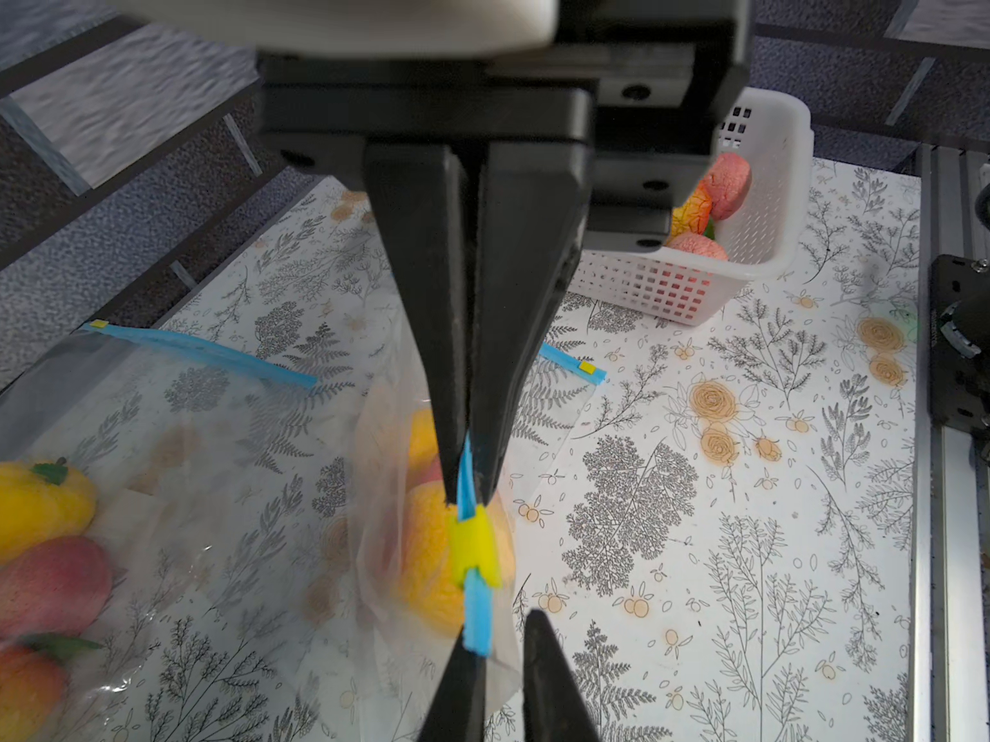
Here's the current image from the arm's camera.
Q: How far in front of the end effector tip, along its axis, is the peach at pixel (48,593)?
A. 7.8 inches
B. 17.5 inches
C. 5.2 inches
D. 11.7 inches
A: C. 5.2 inches
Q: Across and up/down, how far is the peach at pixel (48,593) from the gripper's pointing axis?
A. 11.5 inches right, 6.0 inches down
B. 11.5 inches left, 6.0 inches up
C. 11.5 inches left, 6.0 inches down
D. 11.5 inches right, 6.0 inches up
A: C. 11.5 inches left, 6.0 inches down
